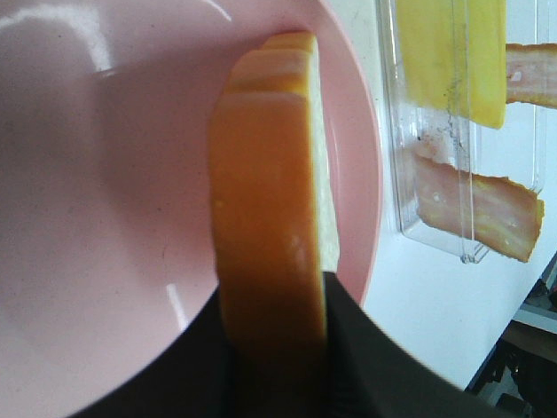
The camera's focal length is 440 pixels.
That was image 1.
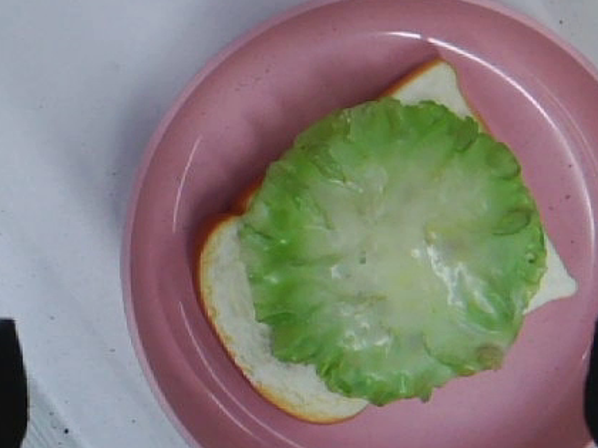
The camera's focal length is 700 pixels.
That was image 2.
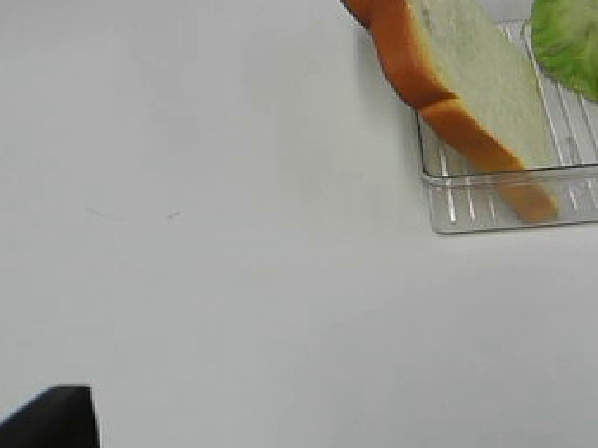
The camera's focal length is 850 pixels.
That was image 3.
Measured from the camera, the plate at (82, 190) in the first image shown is 14.3 centimetres away.
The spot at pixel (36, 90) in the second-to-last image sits 27.7 centimetres from the camera.
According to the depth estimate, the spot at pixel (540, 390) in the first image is 199.5 centimetres from the camera.
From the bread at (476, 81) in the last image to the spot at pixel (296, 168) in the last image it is 12.3 centimetres.
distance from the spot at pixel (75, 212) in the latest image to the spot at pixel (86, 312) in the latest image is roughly 7.2 centimetres
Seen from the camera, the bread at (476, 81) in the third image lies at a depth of 42.1 centimetres.
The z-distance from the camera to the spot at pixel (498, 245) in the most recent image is 44.2 centimetres.
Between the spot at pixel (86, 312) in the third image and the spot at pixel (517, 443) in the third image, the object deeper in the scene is the spot at pixel (86, 312) in the third image.
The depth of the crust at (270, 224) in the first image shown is 7.4 centimetres.
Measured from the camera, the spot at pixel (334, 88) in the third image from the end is 19.9 centimetres away.
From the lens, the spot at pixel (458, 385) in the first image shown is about 43.1 centimetres away.
